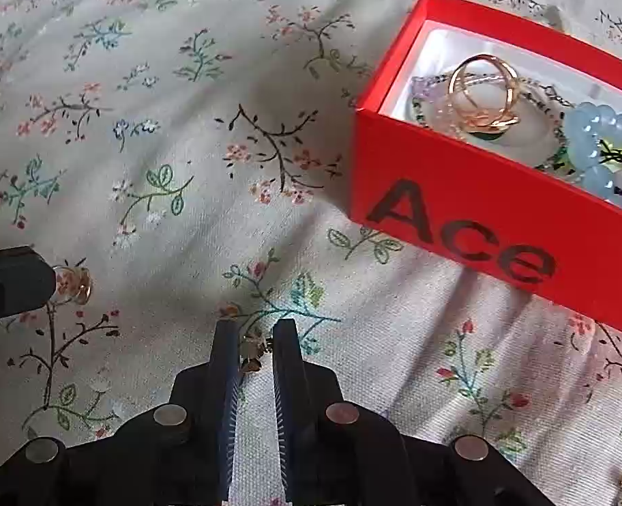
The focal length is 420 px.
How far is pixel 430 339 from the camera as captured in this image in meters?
0.139

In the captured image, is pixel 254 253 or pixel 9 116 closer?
pixel 254 253

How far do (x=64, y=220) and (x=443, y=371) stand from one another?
158 mm

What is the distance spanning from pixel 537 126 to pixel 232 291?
0.132 meters

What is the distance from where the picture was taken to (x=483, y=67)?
0.516 feet

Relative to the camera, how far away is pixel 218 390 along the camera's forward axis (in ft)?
0.278

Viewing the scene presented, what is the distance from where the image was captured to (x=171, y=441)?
6.6 cm

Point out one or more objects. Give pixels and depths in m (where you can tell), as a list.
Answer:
- small gold ring (76, 286)
- red box (543, 257): 0.125 m
- big rose-gold ring (482, 100)
- tiny gold earring (254, 351): 0.135 m

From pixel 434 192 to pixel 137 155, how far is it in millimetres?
123

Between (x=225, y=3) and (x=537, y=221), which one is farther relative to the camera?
(x=225, y=3)

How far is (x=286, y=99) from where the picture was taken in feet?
0.608

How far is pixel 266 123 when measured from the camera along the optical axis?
178mm

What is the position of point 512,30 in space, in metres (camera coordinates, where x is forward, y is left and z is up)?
(0.148, -0.090, 0.093)

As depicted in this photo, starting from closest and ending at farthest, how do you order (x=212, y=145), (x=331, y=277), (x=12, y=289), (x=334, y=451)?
1. (x=334, y=451)
2. (x=12, y=289)
3. (x=331, y=277)
4. (x=212, y=145)

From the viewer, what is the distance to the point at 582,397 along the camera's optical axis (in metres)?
0.119

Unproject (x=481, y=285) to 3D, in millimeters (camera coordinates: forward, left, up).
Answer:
(148, -64, -12)

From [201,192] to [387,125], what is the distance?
82 mm

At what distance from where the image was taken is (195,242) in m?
0.153
